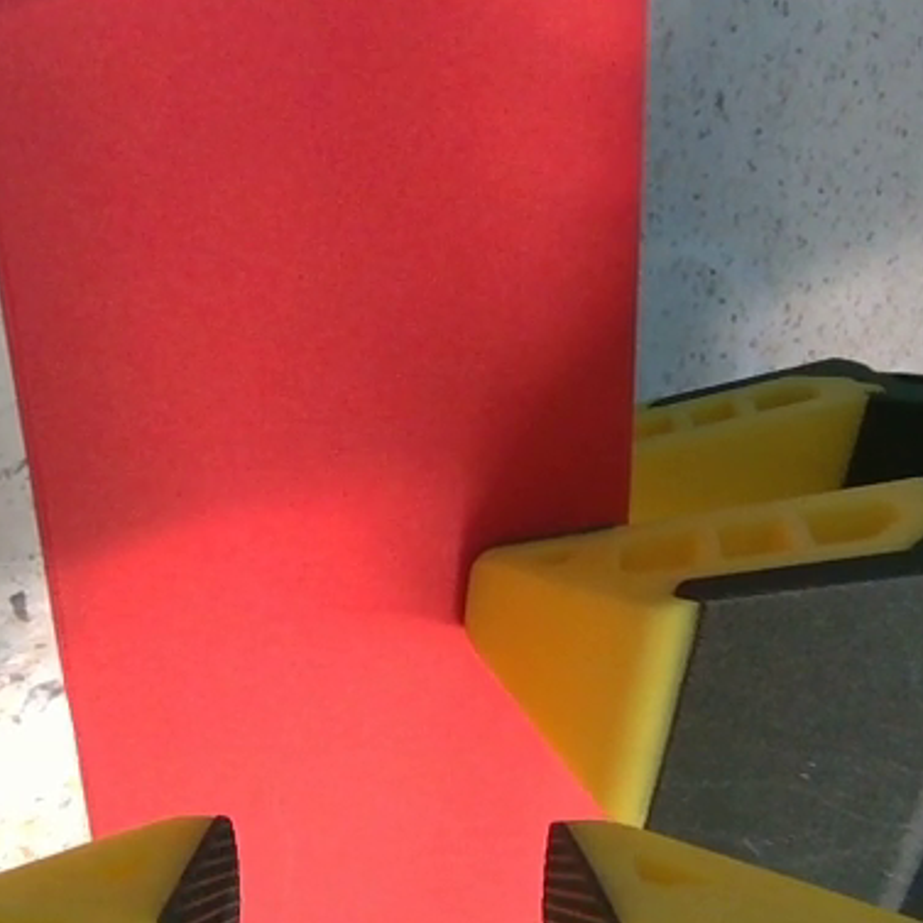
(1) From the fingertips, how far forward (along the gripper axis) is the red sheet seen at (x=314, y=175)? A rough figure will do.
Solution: 6 centimeters.
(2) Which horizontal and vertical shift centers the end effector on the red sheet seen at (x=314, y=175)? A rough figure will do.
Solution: Move 1 centimeter left and 6 centimeters up.
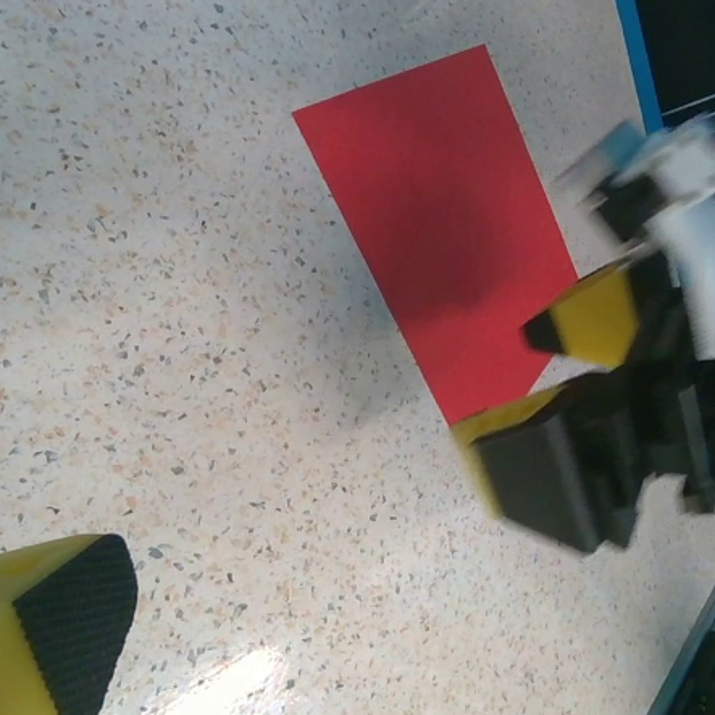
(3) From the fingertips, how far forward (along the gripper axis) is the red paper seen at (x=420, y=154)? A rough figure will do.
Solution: 28 centimeters.
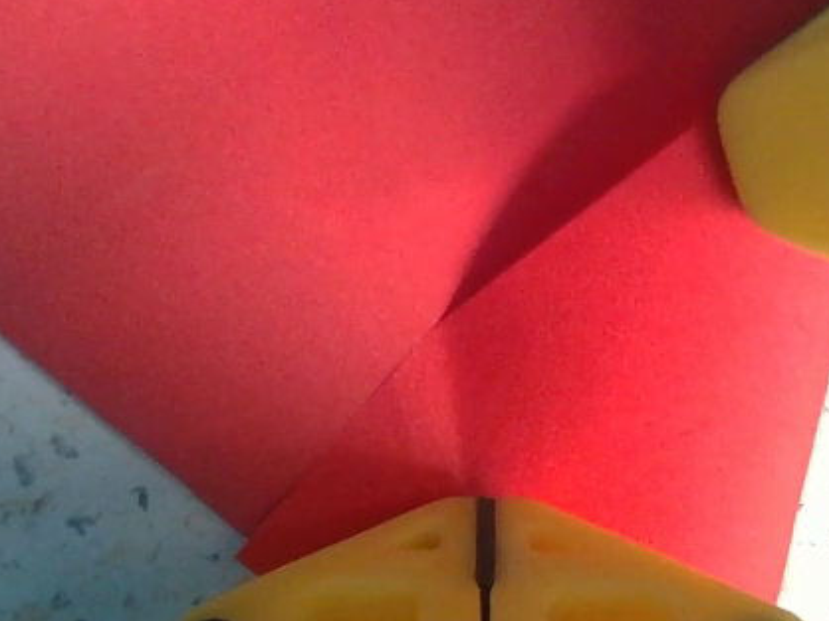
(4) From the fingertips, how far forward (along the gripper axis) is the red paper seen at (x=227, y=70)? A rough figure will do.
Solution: 1 centimeter.
